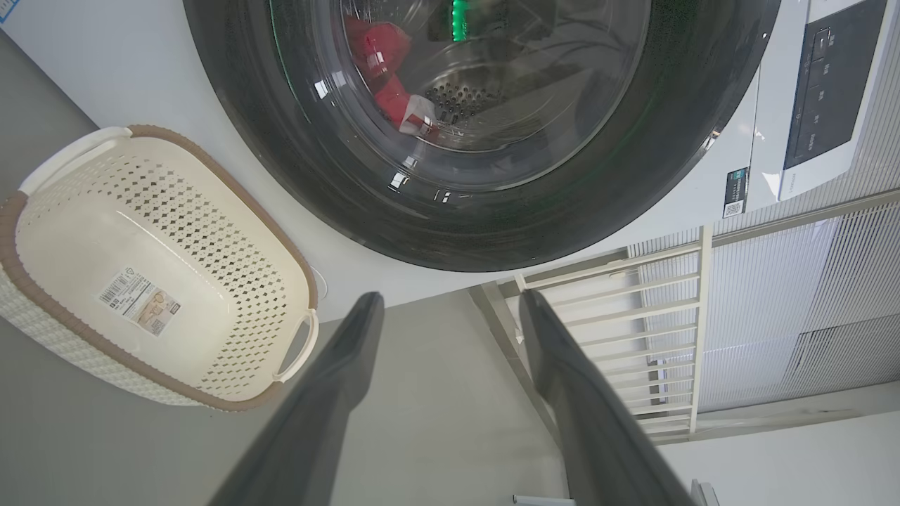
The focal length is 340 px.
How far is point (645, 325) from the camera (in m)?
1.919
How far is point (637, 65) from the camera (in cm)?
30.6
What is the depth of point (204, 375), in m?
0.451
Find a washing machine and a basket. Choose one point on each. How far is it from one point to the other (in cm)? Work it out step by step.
Washing machine: pixel (467, 139), depth ≈ 44.2 cm
Basket: pixel (157, 282), depth ≈ 44.0 cm
Gap across the image ≈ 45.2 cm
Depth gap = 44.2 - 44.0 = 0.2 cm
Distance = √(gap across the image² + depth gap²) = √(45.2² + 0.2²) = 45.2 cm
